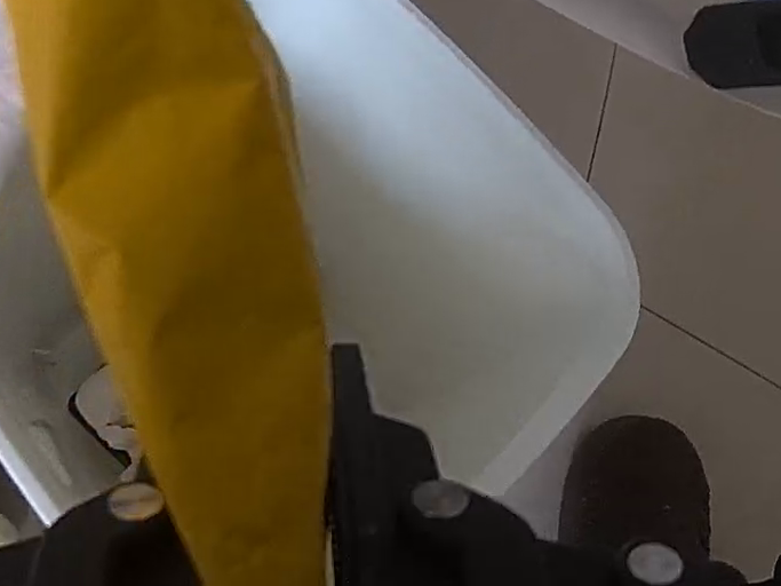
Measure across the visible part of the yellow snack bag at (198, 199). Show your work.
True size ≈ 2.4 cm
Endpoints: (53, 227), (299, 181)
Size in pixels = √((299 − 53)² + (227 − 181)²) = 250 px
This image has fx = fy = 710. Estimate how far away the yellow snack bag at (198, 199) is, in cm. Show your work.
Distance from the camera = focal length × true size ÷ size in pixels = 710 × 2.4 ÷ 250 = 6.8 cm
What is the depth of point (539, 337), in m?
0.29
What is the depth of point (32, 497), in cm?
17.2
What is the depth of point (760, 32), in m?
0.12
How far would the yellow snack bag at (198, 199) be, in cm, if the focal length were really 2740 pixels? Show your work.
Distance from the camera = focal length × true size ÷ size in pixels = 2740 × 2.4 ÷ 250 = 26.3 cm
